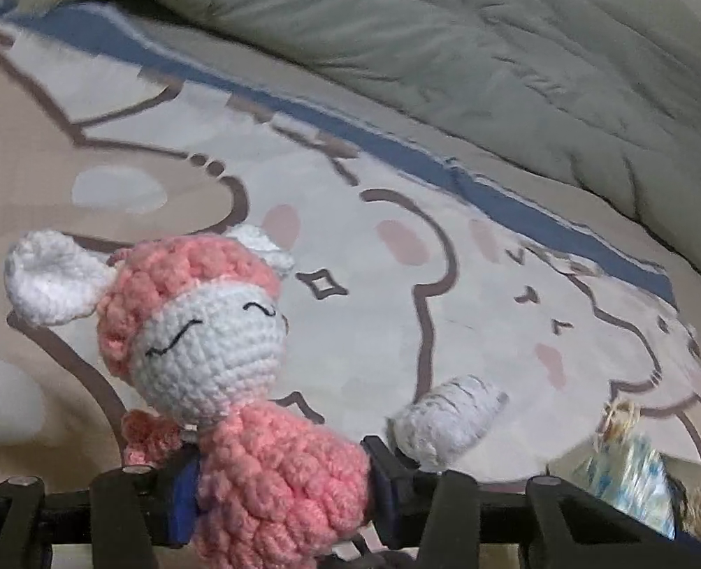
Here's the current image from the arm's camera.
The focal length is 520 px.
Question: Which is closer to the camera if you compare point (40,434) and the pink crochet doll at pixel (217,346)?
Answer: That would be the pink crochet doll at pixel (217,346).

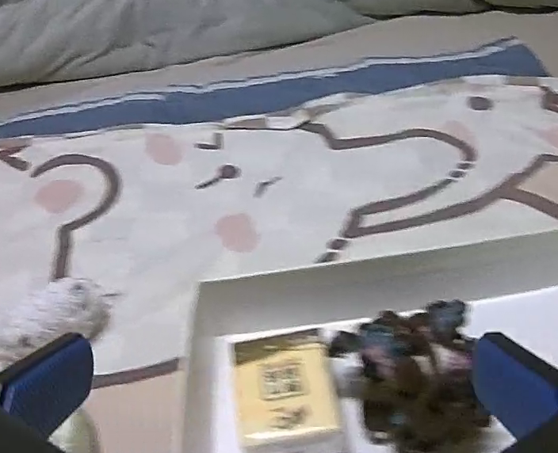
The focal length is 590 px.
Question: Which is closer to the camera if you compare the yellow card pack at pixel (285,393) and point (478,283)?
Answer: That would be the yellow card pack at pixel (285,393).

